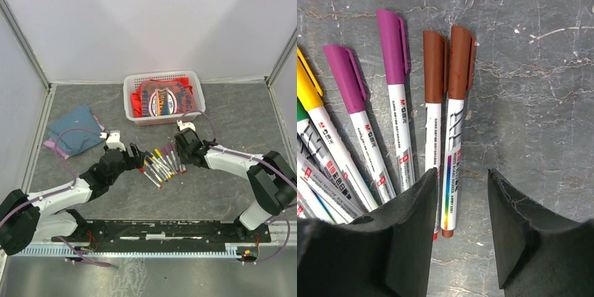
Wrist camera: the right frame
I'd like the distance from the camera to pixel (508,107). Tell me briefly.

15.8 cm, roughly.

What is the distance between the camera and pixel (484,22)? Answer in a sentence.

That's 14.6 cm.

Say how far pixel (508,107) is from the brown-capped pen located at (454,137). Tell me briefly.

About 4.1 cm.

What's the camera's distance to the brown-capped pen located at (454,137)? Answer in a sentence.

It's roughly 15.5 cm from the lens.

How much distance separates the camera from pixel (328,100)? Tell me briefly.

Maybe 16.5 cm.

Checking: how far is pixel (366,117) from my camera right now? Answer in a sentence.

I'd estimate 15.9 cm.

